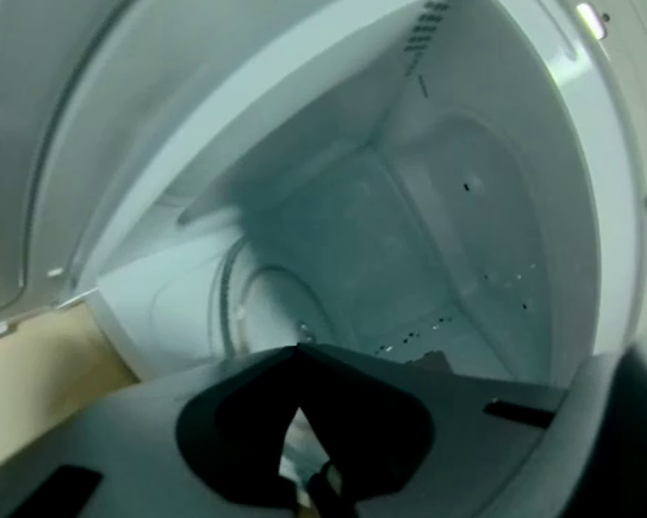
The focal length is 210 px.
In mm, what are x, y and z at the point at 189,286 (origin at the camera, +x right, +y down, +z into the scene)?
(-80, 18, 113)

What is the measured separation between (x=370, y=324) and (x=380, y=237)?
13.7 cm

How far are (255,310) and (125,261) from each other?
107 mm

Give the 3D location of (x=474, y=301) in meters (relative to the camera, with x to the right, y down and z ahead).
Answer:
(0.198, 0.058, 0.253)

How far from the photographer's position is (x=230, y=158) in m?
0.070

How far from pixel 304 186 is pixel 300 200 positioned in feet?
0.069

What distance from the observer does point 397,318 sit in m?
0.332

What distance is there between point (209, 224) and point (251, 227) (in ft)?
0.235

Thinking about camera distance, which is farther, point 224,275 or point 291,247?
point 291,247

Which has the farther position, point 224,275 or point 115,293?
point 224,275

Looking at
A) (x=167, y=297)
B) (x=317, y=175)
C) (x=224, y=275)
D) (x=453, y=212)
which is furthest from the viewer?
(x=317, y=175)

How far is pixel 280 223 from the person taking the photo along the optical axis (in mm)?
279

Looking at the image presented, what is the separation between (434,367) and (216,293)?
0.274 meters

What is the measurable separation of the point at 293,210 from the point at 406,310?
0.763ft

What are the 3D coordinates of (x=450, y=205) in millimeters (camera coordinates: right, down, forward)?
(133, -54, 202)

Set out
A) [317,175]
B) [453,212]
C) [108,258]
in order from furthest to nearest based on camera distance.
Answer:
[317,175]
[453,212]
[108,258]

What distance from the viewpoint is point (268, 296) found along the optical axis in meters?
0.190

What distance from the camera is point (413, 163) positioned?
216 millimetres

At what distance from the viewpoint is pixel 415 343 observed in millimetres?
302

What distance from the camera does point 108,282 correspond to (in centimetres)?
6.6

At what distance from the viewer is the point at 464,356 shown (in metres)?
0.234

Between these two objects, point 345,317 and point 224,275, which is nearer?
point 224,275

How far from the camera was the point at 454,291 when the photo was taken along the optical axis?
29.6 centimetres
